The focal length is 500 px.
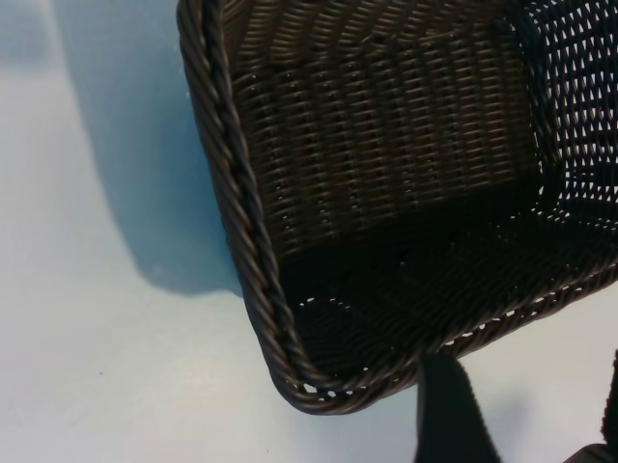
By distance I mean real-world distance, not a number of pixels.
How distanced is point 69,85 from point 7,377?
0.151 m

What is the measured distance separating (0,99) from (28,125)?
1.6 cm

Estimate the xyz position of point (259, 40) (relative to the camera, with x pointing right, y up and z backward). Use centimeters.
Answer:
(-2.9, 9.2, -25.8)

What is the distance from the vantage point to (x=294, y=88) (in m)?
0.293

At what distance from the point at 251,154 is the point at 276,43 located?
0.203 feet

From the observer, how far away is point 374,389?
22.8 centimetres

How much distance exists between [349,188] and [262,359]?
0.124 metres

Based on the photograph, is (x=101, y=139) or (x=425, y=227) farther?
(x=425, y=227)

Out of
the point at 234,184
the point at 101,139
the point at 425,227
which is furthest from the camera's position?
the point at 425,227

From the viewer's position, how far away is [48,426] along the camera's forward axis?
0.880 ft

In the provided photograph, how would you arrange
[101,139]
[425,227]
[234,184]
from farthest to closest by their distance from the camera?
[425,227], [101,139], [234,184]

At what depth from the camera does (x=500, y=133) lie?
362 mm

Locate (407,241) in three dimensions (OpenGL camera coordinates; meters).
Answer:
(0.062, -0.015, -0.336)

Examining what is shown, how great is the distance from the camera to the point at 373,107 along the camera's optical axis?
1.038 ft

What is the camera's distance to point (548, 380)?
0.422 metres

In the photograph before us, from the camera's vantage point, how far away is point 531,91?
363 mm

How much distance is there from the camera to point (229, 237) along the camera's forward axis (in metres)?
0.204

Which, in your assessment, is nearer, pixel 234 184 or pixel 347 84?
pixel 234 184

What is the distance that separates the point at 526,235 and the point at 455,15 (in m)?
0.152

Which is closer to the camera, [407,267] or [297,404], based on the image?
[297,404]

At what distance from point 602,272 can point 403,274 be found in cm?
11.7

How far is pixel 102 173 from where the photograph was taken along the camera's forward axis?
0.871ft

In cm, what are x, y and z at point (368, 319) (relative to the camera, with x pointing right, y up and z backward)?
(2.9, -5.5, -27.3)
